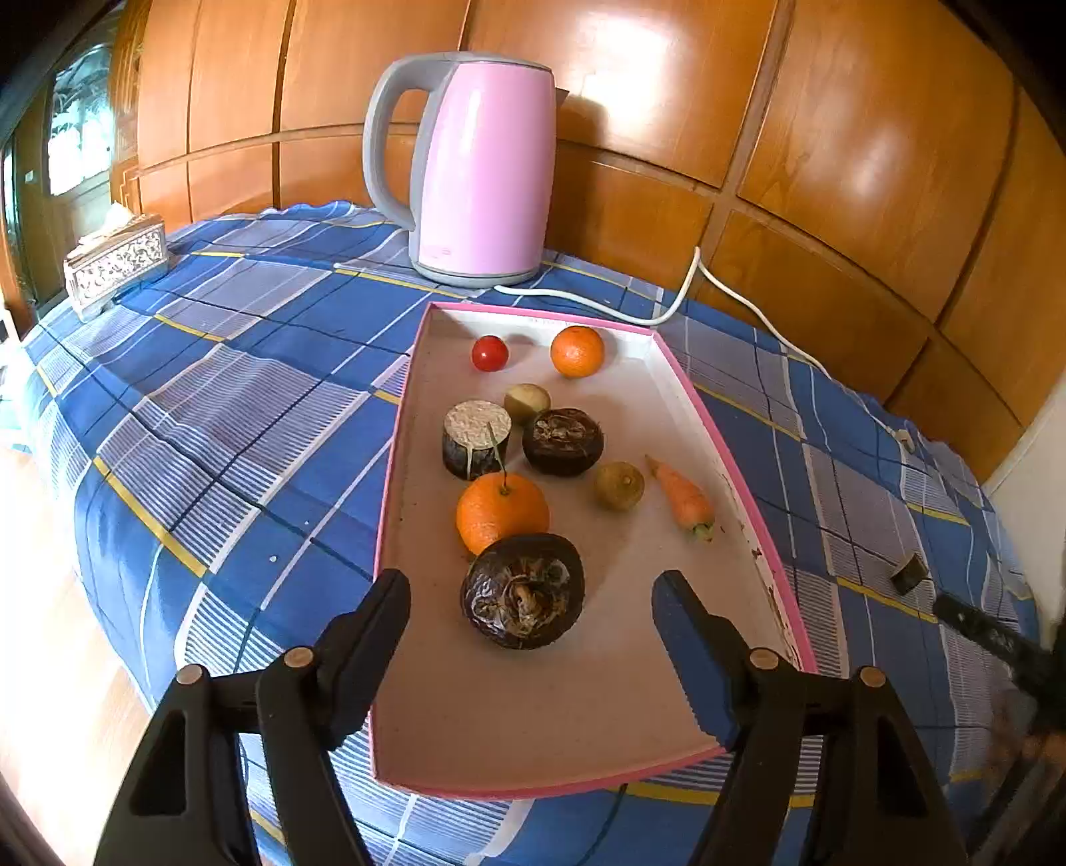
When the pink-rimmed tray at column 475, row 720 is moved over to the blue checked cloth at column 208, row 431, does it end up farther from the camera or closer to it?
Farther.
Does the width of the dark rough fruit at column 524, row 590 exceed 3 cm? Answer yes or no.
Yes.
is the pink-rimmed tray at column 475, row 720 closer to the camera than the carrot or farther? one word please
Closer.
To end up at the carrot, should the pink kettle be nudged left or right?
Right.
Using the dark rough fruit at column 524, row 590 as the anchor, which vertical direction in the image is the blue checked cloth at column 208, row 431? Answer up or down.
Up.
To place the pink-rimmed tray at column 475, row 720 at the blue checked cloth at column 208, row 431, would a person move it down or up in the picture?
Up.
